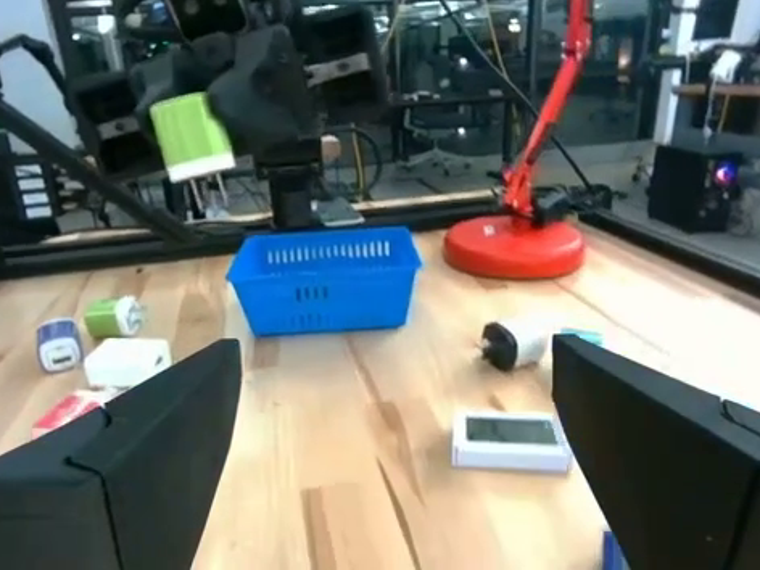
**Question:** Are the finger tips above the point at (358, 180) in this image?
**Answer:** No.

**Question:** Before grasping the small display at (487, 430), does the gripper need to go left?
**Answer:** No.

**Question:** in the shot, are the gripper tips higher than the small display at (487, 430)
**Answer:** Yes.

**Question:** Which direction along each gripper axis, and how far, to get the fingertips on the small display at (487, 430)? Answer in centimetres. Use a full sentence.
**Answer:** Move 6.0 centimeters to the right, 12.5 centimeters down and 14.3 centimeters forward.

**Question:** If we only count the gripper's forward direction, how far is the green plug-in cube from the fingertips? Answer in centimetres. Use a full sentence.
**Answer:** The axial distance from the jaws to the green plug-in cube is 14.4 centimeters.

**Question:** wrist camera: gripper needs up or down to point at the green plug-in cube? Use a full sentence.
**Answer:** In my own camera frame, to point at the green plug-in cube I have to go up.

